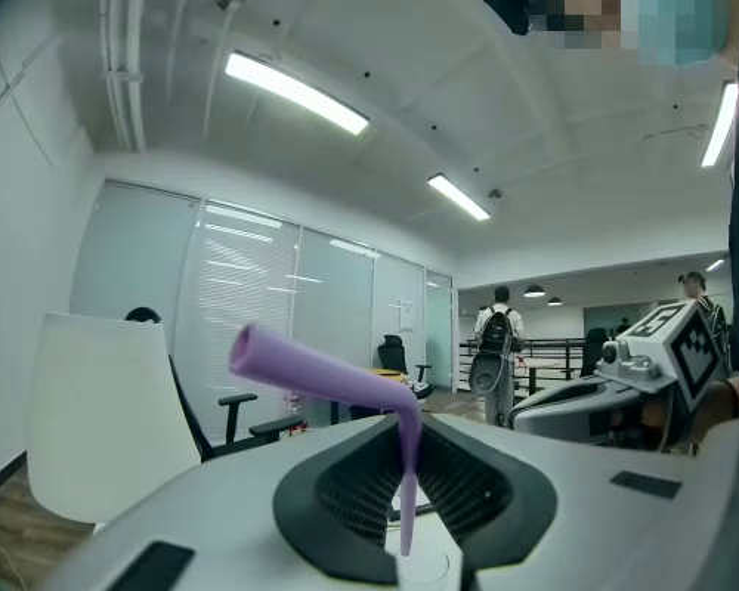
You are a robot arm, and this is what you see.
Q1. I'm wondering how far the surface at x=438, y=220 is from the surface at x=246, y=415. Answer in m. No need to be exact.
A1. That's roughly 4.34 m.

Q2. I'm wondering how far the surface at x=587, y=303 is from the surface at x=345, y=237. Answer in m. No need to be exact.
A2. That's roughly 7.38 m.

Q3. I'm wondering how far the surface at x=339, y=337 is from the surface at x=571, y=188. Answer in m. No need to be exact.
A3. That's roughly 4.38 m.

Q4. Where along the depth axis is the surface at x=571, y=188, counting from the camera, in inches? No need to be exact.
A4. 105 in, roughly.

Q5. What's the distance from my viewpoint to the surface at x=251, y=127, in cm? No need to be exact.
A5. I'd estimate 225 cm.

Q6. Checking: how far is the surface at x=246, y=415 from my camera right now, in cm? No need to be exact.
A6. The depth is 193 cm.

